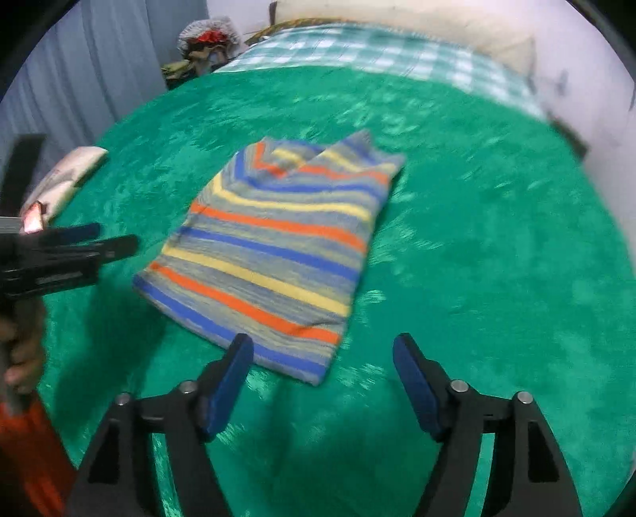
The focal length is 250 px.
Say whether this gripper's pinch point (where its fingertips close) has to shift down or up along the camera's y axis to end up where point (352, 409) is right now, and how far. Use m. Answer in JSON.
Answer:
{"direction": "down", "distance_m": 0.054}

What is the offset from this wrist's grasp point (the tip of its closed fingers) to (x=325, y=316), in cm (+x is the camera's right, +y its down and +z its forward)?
(0.2, -0.4, 4.7)

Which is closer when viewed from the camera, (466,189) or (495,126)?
(466,189)

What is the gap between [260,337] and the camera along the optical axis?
0.551 ft

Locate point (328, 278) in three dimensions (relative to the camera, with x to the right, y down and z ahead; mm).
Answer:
(6, 5, 193)

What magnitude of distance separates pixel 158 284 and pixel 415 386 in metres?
0.22

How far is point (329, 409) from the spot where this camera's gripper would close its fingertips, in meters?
0.06

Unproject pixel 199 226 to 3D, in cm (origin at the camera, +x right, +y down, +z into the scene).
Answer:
(-12.3, -4.6, 22.5)

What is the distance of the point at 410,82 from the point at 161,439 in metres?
0.93

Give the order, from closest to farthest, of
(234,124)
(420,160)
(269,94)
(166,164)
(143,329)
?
(143,329) → (420,160) → (166,164) → (234,124) → (269,94)

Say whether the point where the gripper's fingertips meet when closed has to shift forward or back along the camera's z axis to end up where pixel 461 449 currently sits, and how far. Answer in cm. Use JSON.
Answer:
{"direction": "back", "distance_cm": 8.4}

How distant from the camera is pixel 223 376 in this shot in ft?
0.26

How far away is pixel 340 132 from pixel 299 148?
85 millimetres

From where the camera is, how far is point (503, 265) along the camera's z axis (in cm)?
19.4

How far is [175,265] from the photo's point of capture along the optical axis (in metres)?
0.20

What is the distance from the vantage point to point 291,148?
11.51 inches

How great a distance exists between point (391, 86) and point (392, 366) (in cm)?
68.6

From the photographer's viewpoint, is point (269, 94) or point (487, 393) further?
point (269, 94)

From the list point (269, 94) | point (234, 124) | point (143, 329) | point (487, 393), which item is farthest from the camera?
point (269, 94)

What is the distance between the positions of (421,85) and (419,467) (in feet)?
2.79

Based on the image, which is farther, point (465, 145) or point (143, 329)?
point (465, 145)

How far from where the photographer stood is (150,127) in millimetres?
481

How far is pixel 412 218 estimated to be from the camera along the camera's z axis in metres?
0.23

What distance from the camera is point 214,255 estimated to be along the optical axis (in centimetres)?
20.7

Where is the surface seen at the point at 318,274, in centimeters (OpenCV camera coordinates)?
(-0.2, 0.2, 19.5)

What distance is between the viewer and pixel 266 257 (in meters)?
0.20

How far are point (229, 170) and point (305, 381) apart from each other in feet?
0.84
